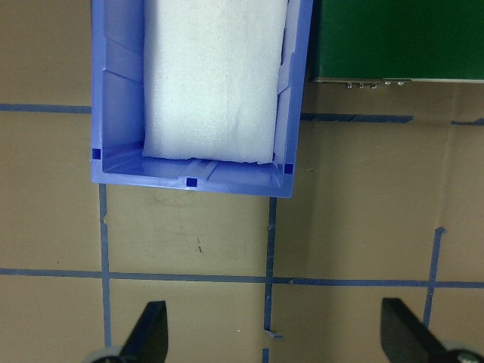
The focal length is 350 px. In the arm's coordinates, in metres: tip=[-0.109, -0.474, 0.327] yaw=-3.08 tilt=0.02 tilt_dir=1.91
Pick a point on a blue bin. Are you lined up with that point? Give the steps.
Blue bin: pixel (118, 162)
Spot straight below the gripper: (253, 191)
Gap right in the image ≈ -0.149 m
Gap up in the image ≈ 0.051 m
Image right, in the arm's axes = (cos(yaw), sin(yaw)) = (cos(-3.08), sin(-3.08)) = (-0.998, -0.062)
Image up, in the arm's axes = (-sin(yaw), cos(yaw)) = (0.062, -0.998)
Move = gap right · image right + gap up · image up = -0.149 · (-0.998, -0.062) + 0.051 · (0.062, -0.998) = (0.152, -0.042) m
New position = tip + move = (-0.109, -0.474) + (0.152, -0.042) = (0.043, -0.516) m
Distance to move = √(0.152² + (-0.042)²) = 0.158 m
Lined up (within 0.02 m)? 0.158 ≥ 0.02, so no
